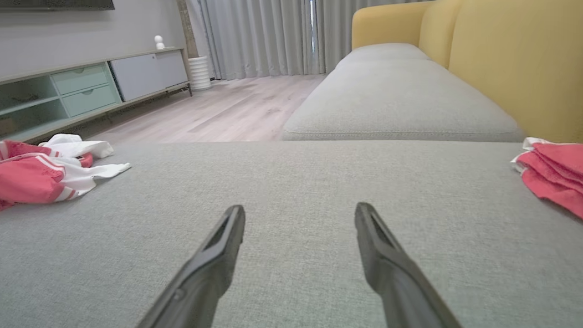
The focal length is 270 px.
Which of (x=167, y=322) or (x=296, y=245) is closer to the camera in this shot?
(x=167, y=322)

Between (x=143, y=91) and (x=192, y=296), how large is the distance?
2.78 metres

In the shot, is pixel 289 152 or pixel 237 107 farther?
pixel 237 107

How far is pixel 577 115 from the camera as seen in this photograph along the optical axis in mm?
480

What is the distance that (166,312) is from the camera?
6.1cm

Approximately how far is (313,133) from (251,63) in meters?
3.50

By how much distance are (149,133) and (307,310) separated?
6.895ft

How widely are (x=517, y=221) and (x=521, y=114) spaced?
0.55 meters

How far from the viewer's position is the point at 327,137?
64.5 cm

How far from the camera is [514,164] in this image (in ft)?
1.05

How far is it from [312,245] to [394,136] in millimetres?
448

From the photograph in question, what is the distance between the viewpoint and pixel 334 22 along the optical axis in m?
3.39

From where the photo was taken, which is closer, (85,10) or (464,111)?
(464,111)

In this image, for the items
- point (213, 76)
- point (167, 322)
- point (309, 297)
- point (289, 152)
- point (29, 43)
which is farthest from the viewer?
point (213, 76)

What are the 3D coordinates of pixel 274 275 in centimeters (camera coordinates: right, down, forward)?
(-1.3, 8.8, 20.9)

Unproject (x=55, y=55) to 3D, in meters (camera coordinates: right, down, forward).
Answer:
(-1.780, -0.821, 2.105)

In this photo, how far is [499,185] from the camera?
0.937 feet

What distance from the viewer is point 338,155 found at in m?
0.39

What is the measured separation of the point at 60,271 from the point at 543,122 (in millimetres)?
823

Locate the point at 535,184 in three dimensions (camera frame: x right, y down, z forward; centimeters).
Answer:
(25.7, 2.1, 27.5)

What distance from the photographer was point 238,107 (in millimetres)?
2420

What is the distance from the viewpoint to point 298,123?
0.70 meters

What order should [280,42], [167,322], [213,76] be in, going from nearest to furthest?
1. [167,322]
2. [280,42]
3. [213,76]
